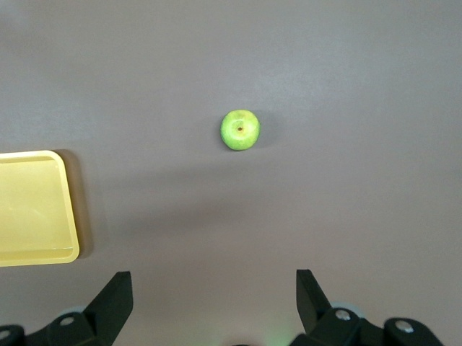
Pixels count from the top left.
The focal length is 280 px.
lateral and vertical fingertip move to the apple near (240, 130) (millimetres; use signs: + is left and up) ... [-28, 100]
